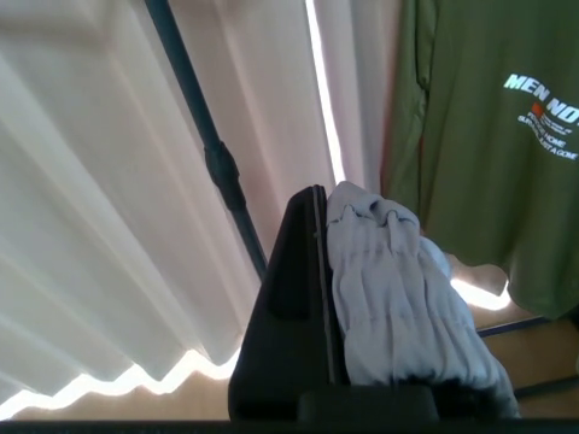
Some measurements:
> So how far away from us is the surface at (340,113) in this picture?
~62.5 centimeters
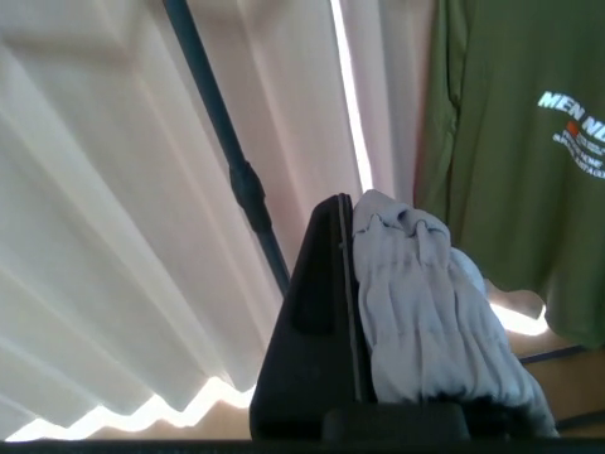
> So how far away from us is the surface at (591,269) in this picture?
~57.2 centimeters
